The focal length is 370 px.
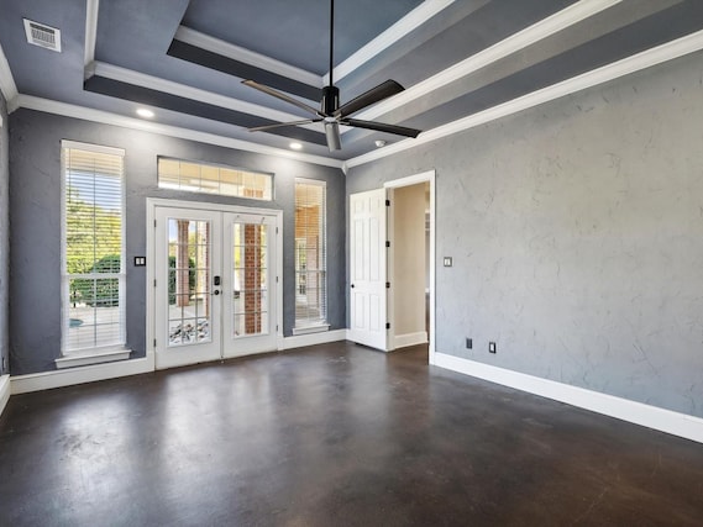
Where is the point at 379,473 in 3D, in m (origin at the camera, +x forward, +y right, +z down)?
(2.41, 0.18, 1.35)

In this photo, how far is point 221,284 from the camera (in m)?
5.14

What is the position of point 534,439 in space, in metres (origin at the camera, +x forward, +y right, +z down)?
(2.83, 1.40, 1.35)

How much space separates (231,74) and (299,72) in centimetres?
74

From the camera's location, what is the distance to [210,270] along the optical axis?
5.06 metres

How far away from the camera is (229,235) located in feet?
17.1

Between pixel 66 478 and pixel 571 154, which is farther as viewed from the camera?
pixel 571 154

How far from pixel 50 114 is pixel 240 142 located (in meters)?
2.07

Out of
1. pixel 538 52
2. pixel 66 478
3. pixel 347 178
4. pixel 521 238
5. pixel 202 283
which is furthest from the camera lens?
pixel 347 178

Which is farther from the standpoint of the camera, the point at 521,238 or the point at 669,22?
the point at 521,238

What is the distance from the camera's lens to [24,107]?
3900 mm

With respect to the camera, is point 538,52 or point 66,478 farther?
point 538,52

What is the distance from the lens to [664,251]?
9.67 feet

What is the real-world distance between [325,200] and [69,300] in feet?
12.0

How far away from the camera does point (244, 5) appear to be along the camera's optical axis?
10.1ft

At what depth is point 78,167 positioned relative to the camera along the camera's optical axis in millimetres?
4225

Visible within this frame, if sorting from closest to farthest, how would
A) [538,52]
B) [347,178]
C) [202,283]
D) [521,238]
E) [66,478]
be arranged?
1. [66,478]
2. [538,52]
3. [521,238]
4. [202,283]
5. [347,178]

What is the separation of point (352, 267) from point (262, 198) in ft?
5.85

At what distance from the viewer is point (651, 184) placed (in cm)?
300

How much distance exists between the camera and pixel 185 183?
496cm

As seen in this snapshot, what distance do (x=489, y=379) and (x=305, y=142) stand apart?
3882 millimetres

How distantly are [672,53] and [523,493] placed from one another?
11.0 feet

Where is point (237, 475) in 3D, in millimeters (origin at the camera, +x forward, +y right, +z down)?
(2392, -724, 1356)
